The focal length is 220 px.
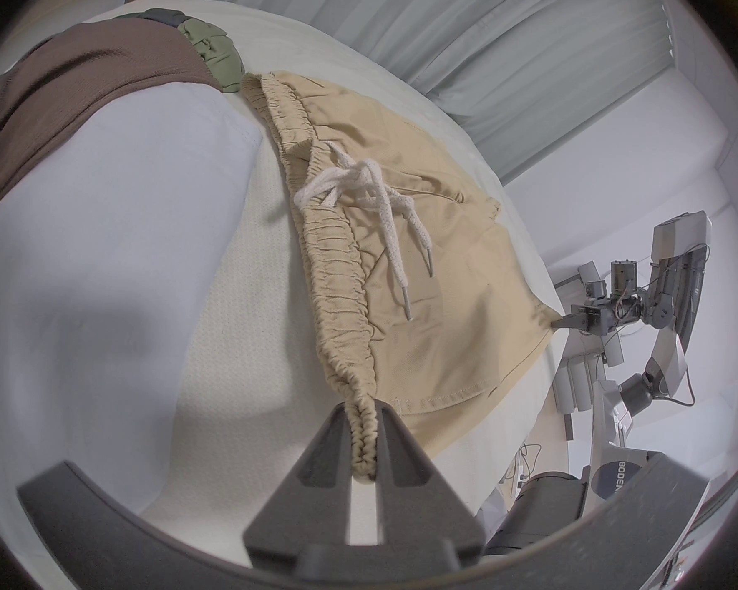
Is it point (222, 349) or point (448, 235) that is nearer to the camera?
point (222, 349)

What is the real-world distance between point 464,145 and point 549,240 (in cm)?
158.3

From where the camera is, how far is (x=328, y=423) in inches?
2.83

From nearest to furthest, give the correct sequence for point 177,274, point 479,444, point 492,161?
point 177,274, point 479,444, point 492,161

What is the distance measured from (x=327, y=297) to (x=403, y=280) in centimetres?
5.2

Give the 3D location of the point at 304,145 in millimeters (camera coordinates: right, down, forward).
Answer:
(-44, -104, 128)

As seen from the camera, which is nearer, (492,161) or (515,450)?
(515,450)

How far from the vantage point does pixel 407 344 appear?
0.130 metres

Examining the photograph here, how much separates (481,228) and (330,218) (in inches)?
10.16

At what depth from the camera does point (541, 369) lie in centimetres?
34.5

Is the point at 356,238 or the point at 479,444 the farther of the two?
the point at 479,444

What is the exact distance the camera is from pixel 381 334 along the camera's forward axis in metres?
0.118

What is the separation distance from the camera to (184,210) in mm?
71

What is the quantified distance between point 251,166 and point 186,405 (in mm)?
138

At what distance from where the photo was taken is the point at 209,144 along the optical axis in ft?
0.280

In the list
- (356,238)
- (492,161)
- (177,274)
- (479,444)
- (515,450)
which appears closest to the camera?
(177,274)

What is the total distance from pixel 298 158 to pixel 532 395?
423 millimetres

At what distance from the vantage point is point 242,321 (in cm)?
9.1

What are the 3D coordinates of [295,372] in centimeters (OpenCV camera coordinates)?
(-3.4, 3.7, 9.6)

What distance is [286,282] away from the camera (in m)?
0.111

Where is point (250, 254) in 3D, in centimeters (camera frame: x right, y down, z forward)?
(-6.3, -2.2, 10.6)

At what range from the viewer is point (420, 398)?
0.396ft

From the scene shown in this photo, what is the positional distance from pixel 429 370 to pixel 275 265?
0.112m
